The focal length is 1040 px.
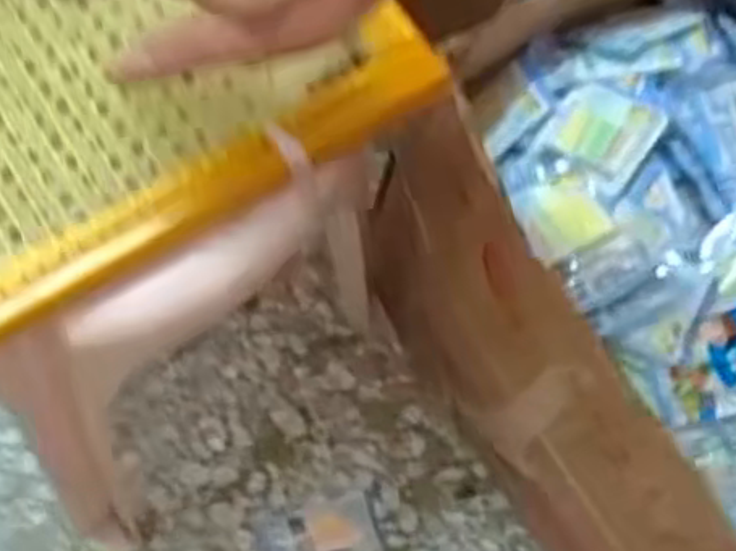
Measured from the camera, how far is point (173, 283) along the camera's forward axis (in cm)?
55.0

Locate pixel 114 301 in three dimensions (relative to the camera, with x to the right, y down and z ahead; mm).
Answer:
(-133, 14, 538)

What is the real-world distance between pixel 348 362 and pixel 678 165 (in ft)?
1.33

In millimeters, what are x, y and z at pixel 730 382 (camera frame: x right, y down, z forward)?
(215, 63, 648)

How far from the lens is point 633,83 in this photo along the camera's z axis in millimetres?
730

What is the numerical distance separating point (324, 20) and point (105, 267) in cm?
19.4

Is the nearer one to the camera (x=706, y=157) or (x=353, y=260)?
(x=706, y=157)

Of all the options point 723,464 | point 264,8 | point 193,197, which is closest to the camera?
point 264,8

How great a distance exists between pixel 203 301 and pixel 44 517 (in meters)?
0.47

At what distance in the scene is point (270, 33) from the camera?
423mm

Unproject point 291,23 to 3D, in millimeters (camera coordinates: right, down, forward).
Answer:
(-31, -104, 421)

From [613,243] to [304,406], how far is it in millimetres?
429

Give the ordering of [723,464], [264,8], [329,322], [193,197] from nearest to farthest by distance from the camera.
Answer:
[264,8] < [193,197] < [723,464] < [329,322]

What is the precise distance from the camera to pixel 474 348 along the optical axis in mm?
793

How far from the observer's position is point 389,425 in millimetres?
1001

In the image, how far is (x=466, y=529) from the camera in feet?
3.21

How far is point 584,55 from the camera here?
727 millimetres

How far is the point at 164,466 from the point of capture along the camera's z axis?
3.137ft

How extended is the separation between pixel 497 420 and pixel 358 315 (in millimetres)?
258

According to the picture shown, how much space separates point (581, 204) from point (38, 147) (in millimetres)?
337

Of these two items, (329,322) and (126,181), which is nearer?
(126,181)

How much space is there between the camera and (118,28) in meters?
0.60

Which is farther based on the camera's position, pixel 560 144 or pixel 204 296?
pixel 560 144
